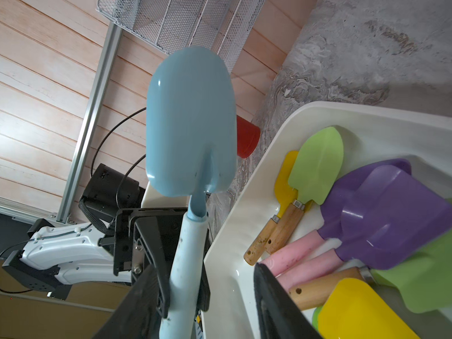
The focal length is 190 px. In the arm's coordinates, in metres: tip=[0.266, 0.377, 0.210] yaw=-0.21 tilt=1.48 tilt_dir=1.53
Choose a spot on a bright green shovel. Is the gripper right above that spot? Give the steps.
Bright green shovel: at (425, 278)
Going straight down, the gripper lands at: (402, 331)
Offset right in the image ≈ 0.034 m
Offset up in the image ≈ 0.025 m
Image right, in the arm's axes = (cos(yaw), sin(yaw)) = (cos(-0.21), sin(-0.21)) = (0.978, -0.208)
Image up, in the arm's axes = (-sin(yaw), cos(yaw)) = (0.208, 0.978)
Move = offset right * image right + offset up * image up = 0.034 * (0.978, -0.208) + 0.025 * (0.208, 0.978) = (0.038, 0.017) m
New position = tip + move = (0.266, 0.377) + (0.038, 0.017) = (0.304, 0.394) m
Distance to move = sqrt(0.038^2 + 0.017^2) = 0.042 m
Lined up (within 0.02 m)? 0.042 >= 0.02, so no
